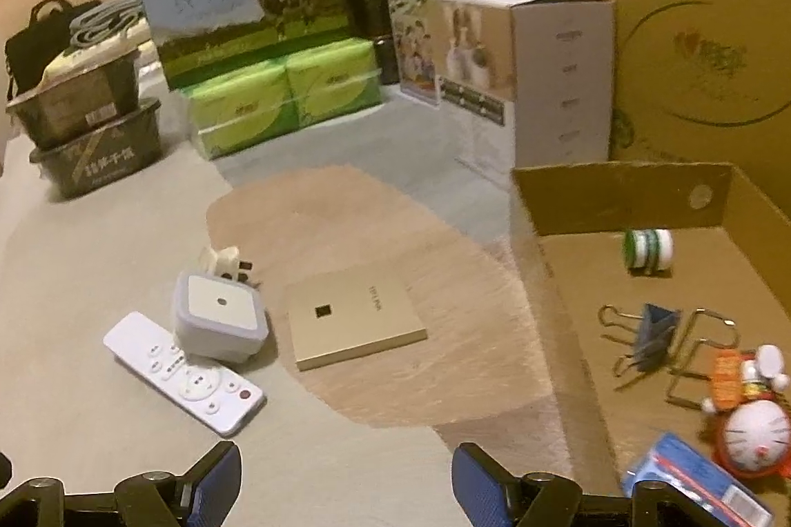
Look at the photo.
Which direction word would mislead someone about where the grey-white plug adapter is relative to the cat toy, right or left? right
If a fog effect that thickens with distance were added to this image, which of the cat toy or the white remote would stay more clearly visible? the cat toy
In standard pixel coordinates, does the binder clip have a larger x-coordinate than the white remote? yes
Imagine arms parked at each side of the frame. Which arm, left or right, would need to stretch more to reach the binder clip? left
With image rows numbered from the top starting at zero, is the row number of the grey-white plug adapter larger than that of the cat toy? no
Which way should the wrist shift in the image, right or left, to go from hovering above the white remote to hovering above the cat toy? right
